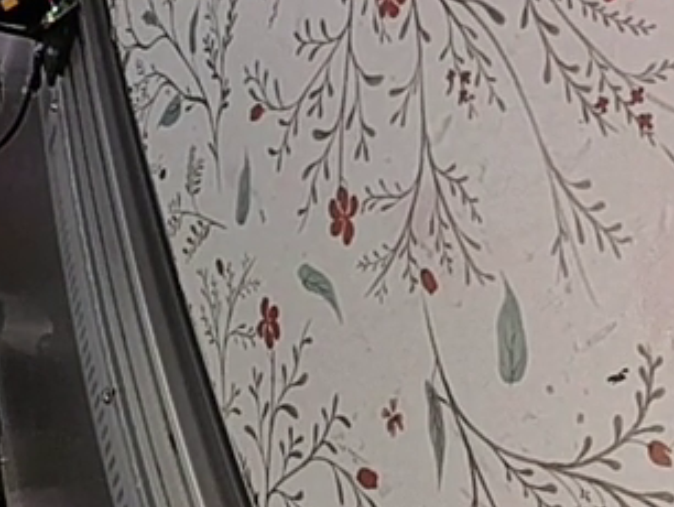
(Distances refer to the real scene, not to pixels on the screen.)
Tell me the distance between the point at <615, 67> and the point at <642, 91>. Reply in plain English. A string stretched from the point at <615, 67> to the point at <642, 91> would measure 10 mm.
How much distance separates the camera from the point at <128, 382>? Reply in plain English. The z-distance from the camera to the point at <128, 382> is 427 mm.
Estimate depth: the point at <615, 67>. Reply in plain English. The distance from the camera to the point at <615, 67> is 162 mm.
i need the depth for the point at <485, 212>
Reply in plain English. Seen from the camera, the point at <485, 212> lies at a depth of 198 mm.
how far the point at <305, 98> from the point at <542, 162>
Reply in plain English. In the real scene, the point at <305, 98> and the point at <542, 162> are separated by 118 mm, point to point.
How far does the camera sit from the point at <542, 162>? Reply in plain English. The camera is separated from the point at <542, 162> by 181 mm.
